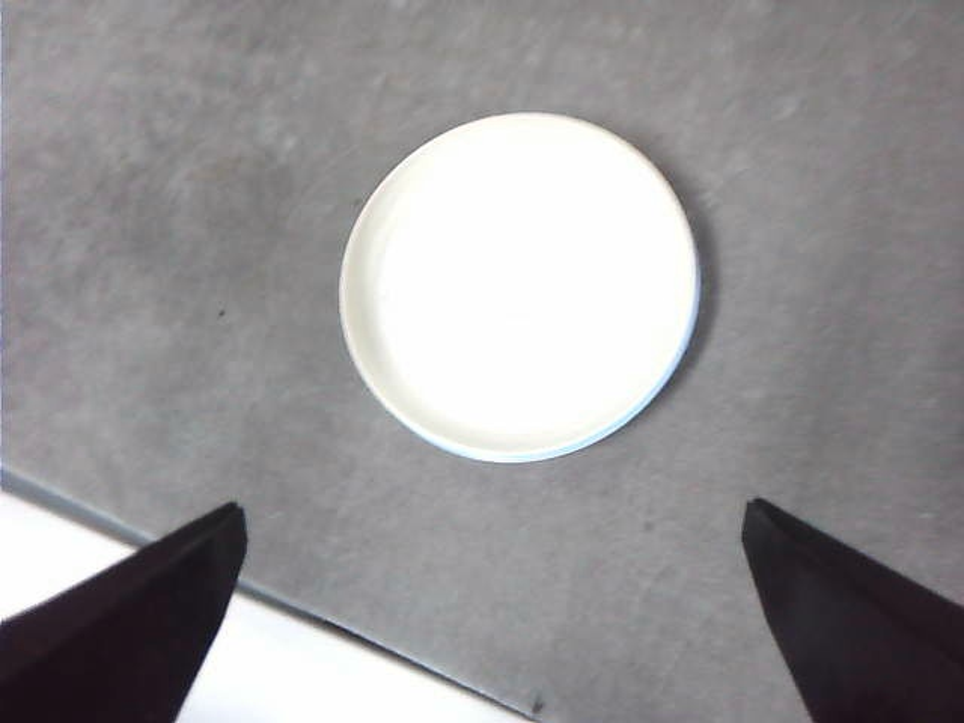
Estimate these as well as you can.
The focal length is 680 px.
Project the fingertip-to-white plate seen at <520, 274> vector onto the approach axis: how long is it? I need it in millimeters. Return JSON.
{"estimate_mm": 300}
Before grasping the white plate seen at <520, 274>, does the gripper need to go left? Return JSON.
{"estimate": false}
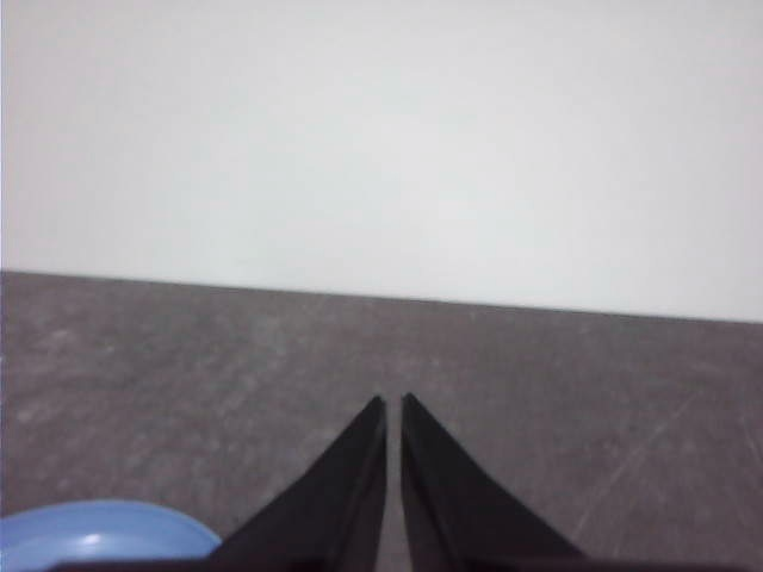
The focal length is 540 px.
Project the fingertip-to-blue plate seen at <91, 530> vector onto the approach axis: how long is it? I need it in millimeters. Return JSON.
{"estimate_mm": 134}
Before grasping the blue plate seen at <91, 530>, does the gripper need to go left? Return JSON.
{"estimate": true}
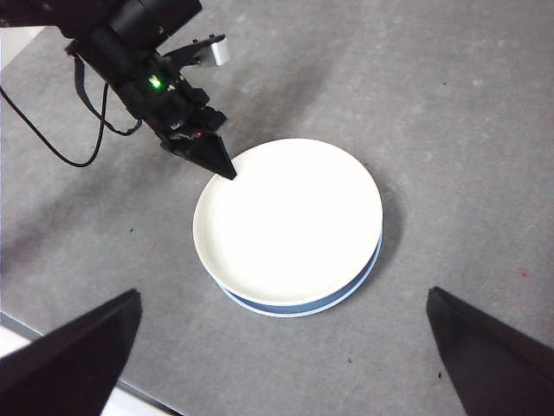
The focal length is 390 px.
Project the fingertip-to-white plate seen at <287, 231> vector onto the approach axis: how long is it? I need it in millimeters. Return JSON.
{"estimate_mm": 290}
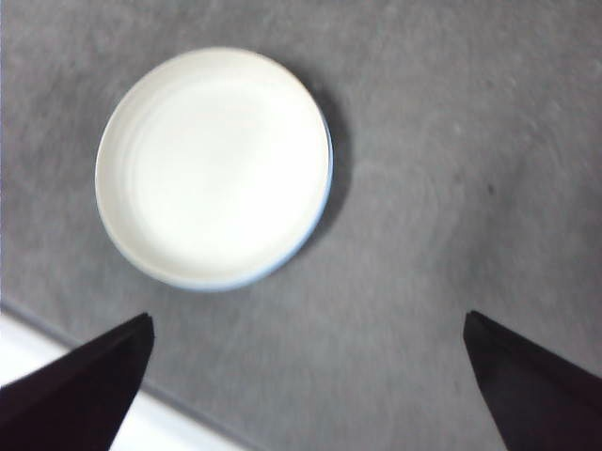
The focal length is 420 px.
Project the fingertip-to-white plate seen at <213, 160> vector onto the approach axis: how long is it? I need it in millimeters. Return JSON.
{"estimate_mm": 266}
